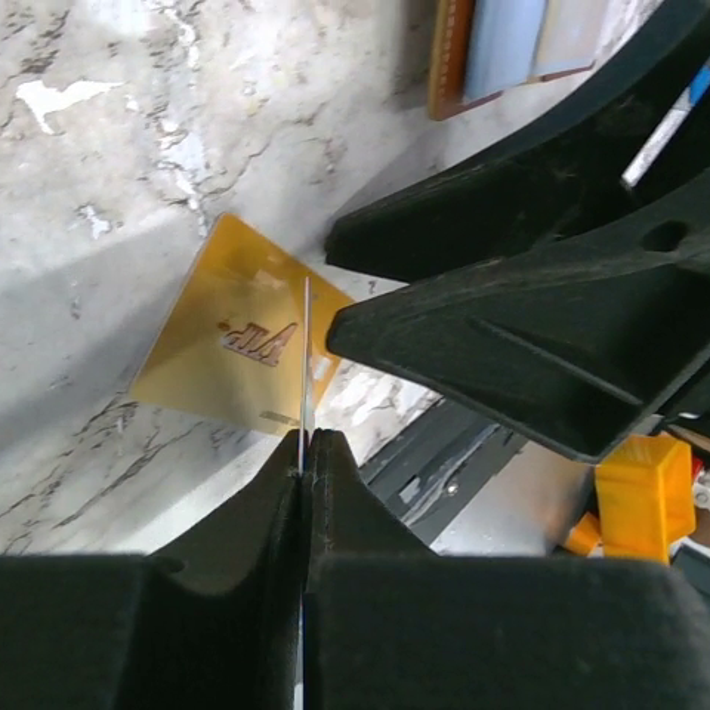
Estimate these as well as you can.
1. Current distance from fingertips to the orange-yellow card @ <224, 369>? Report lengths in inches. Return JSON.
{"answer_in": 2.0}
